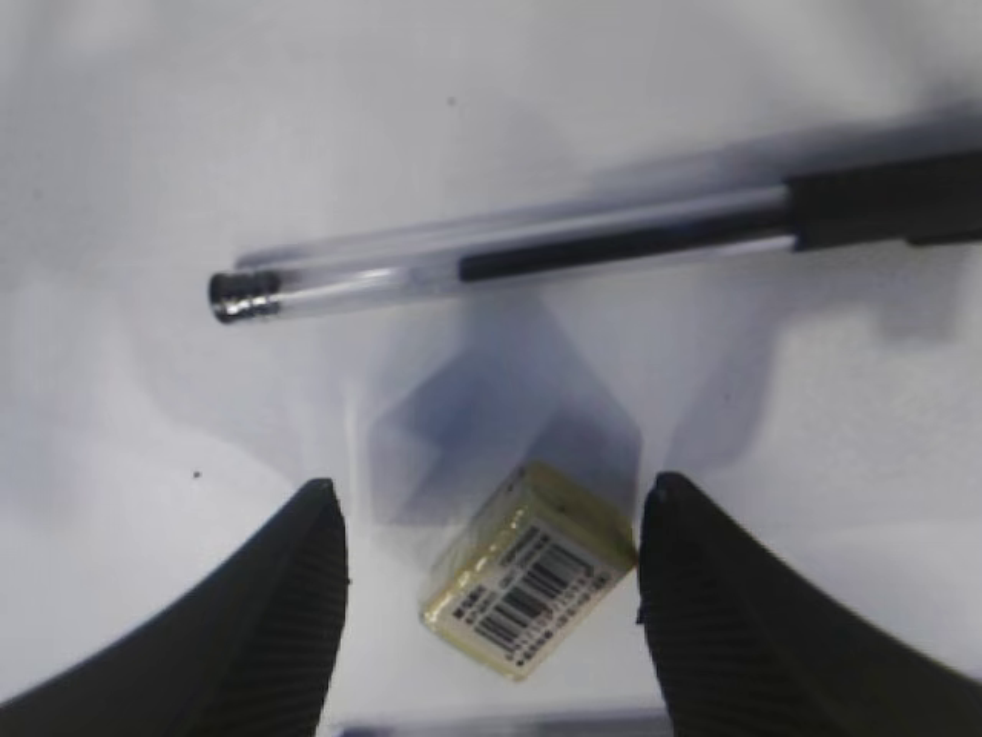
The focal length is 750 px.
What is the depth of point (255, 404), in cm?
12.5
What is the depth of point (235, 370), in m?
0.122
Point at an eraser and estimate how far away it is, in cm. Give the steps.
Position in the image: (527, 570)
Edges: (450, 645), (599, 493)
Size in the image = sqrt((599 - 450)^2 + (645 - 493)^2) = 213 px
True size ≈ 3.5 cm
Depth = focal length * true size / size in the image = 750 * 3.5 / 213 = 12.3 cm
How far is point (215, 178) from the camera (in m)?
0.110
